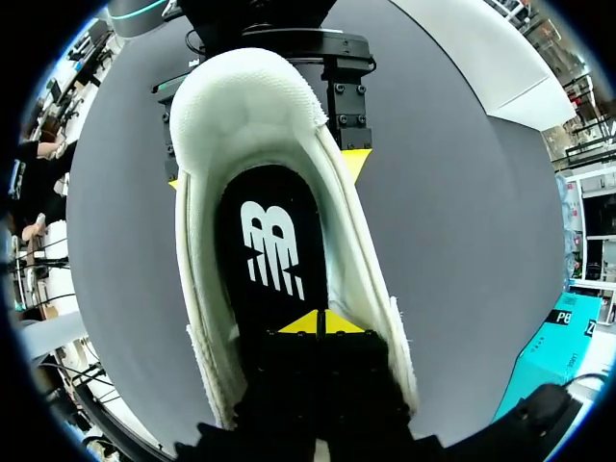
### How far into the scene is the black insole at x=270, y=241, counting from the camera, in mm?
About 107 mm.

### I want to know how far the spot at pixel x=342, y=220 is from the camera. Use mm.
The camera is 77 mm from the spot at pixel x=342, y=220.

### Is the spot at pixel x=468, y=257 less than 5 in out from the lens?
No.

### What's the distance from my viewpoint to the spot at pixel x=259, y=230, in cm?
I'd say 10.5 cm.

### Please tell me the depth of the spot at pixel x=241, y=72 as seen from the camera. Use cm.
Roughly 4.0 cm from the viewpoint.

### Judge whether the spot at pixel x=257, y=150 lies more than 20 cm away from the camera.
No.

